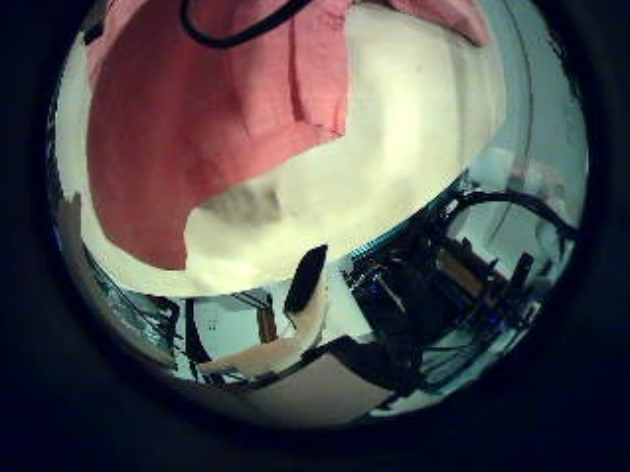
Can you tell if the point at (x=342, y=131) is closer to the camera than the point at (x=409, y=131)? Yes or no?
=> yes
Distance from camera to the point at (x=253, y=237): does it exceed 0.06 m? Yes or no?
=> yes
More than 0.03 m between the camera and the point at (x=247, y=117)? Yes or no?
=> yes
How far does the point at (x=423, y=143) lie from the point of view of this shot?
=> 0.101 m
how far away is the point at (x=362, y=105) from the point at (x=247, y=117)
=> 0.072 m
